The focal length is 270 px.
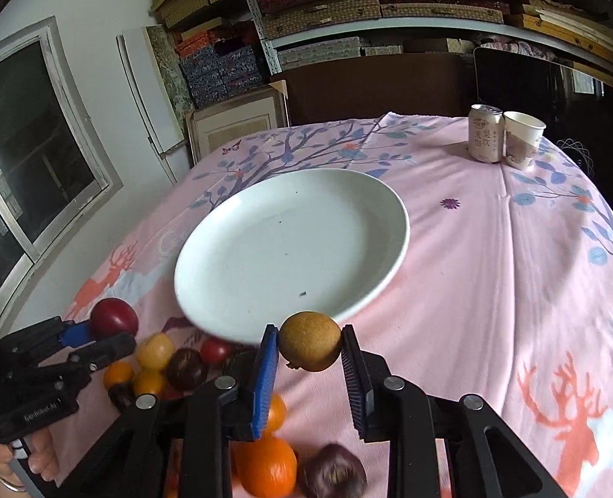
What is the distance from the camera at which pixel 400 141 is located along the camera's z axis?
1.514 feet

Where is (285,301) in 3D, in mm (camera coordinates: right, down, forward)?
(-20, 48, 244)

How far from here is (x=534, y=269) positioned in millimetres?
191

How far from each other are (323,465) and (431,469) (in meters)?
0.118

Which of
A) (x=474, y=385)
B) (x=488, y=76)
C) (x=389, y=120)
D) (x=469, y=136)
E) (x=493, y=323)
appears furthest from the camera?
(x=488, y=76)

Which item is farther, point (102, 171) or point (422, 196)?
point (102, 171)

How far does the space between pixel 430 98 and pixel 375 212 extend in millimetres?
990

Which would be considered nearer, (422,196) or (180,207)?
(422,196)

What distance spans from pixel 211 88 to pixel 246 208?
141.0 cm

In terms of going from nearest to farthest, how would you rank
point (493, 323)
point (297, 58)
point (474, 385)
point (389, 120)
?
point (474, 385)
point (493, 323)
point (389, 120)
point (297, 58)

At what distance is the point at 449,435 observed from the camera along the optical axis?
0.177 ft

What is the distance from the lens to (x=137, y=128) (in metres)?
1.141

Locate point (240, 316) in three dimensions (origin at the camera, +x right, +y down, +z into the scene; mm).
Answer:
(-62, 62, 240)

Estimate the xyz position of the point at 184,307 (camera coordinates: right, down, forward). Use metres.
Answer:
(-0.117, 0.054, 0.232)

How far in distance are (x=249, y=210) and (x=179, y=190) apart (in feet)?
0.943

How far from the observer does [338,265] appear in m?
0.262

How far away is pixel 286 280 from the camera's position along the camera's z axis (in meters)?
0.264

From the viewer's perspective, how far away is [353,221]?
0.999 feet

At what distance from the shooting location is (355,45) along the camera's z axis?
94.3cm

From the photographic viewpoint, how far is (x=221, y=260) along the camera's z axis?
1.033 ft

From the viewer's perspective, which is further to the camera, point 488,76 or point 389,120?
point 488,76

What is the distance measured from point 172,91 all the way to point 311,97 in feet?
2.879

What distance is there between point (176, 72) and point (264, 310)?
1710 millimetres
